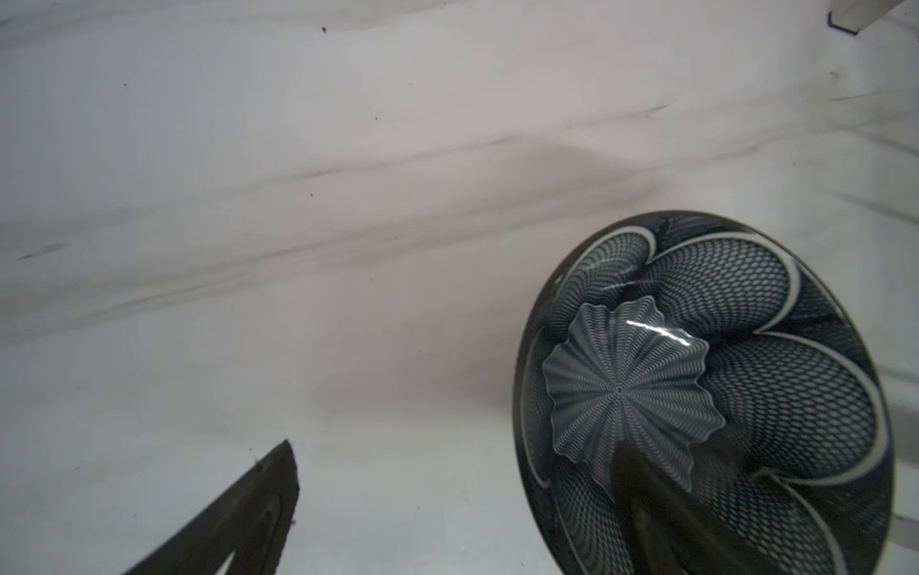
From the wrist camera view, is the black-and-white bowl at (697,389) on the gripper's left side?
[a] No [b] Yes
a
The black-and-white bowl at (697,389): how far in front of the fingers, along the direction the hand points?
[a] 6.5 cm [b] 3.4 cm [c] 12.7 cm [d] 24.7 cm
b
